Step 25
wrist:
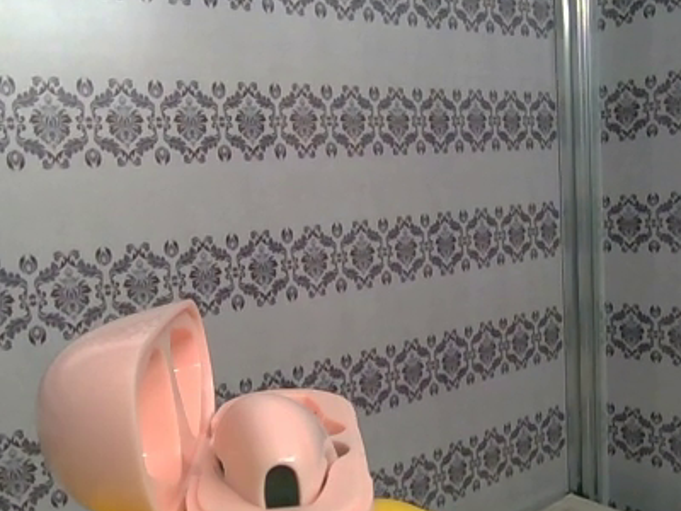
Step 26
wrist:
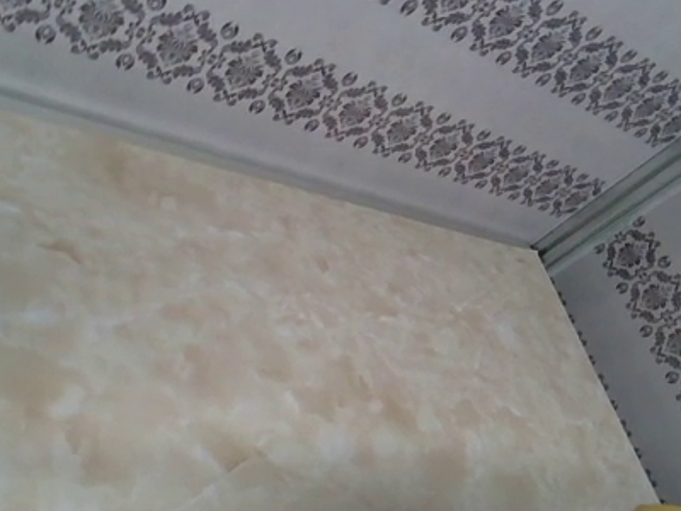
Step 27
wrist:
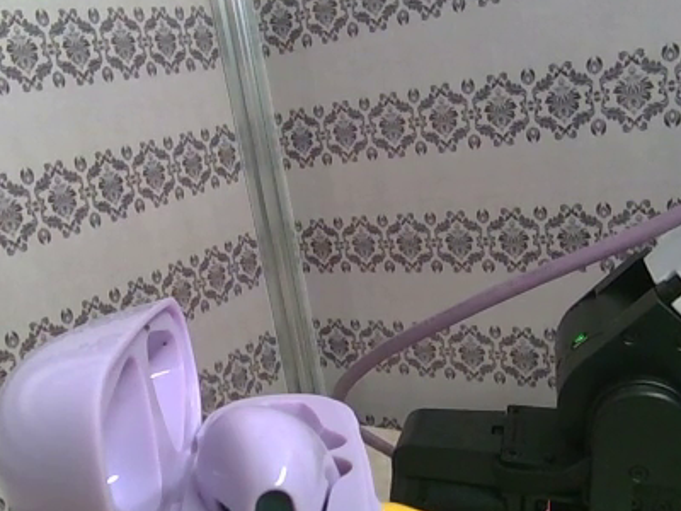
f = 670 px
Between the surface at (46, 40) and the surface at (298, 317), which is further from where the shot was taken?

surface at (298, 317)

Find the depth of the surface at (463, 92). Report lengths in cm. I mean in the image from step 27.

69.4

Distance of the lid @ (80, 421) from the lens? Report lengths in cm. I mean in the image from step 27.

6.3

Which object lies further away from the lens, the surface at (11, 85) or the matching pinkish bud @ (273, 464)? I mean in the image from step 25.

surface at (11, 85)

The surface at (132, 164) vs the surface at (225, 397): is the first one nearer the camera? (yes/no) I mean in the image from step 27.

Yes.

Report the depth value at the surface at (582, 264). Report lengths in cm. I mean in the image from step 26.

88.1

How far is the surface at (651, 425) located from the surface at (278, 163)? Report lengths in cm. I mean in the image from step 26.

51.7

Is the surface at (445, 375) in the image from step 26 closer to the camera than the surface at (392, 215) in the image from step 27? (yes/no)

Yes.

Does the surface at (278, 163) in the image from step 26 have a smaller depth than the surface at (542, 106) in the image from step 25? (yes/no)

Yes.

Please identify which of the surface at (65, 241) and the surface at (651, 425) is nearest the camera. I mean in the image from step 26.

surface at (65, 241)

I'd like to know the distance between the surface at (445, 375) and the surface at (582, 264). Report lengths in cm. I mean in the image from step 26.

37.4

